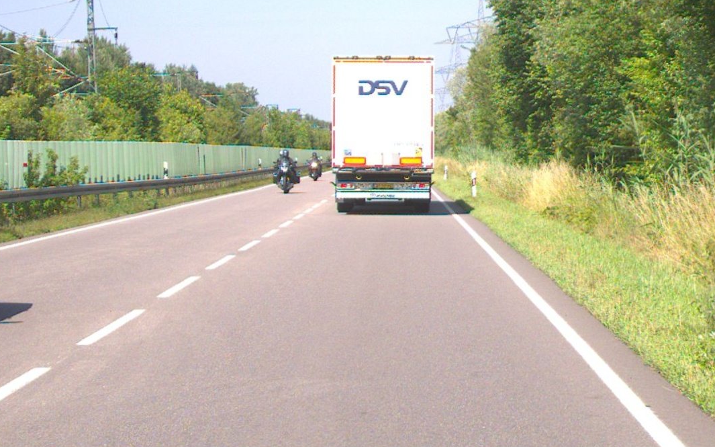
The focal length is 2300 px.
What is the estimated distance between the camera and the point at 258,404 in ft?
45.8

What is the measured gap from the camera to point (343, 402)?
14.0 metres

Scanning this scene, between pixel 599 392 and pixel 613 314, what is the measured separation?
22.6 feet

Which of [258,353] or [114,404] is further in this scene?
[258,353]

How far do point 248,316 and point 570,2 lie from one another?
5151 cm

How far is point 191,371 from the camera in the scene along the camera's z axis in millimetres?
15897

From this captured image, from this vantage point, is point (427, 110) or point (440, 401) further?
point (427, 110)

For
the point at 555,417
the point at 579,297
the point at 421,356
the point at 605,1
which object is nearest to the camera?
the point at 555,417

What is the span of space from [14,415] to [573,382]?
395 centimetres

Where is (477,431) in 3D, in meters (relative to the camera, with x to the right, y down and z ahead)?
(0.66, 1.13, 12.68)

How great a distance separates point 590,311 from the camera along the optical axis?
2184 centimetres

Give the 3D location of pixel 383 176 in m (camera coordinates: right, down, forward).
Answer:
(0.63, -1.16, 56.93)

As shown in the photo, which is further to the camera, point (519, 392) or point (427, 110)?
point (427, 110)

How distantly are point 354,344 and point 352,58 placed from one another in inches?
1515

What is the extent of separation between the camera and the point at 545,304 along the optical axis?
23047 mm

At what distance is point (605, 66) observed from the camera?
6544cm

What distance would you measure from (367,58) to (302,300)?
33.3 m

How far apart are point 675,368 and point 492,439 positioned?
4000 mm

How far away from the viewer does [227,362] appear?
54.5 ft

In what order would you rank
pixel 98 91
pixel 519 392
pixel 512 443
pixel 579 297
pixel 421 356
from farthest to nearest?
pixel 98 91, pixel 579 297, pixel 421 356, pixel 519 392, pixel 512 443

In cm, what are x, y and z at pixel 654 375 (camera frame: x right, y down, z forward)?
(204, 104, 1575)

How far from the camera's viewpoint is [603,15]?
6656cm

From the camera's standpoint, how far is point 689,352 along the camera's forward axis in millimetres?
16362
